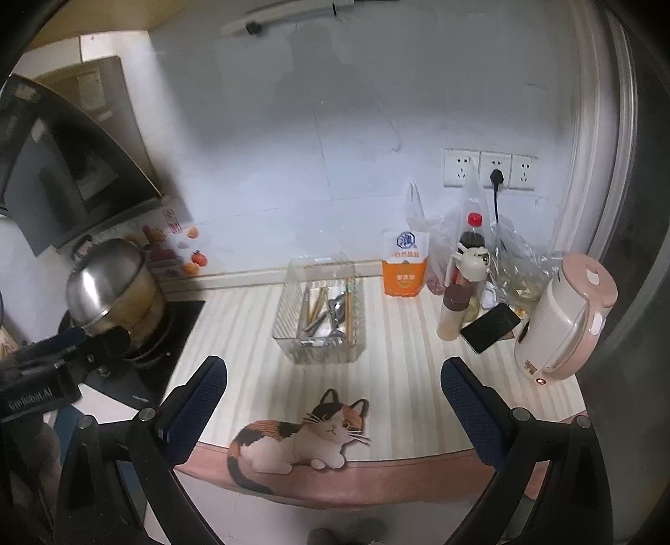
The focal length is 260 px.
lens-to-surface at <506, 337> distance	478 millimeters.
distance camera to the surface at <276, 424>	434 millimeters.
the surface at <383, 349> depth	526 millimeters.
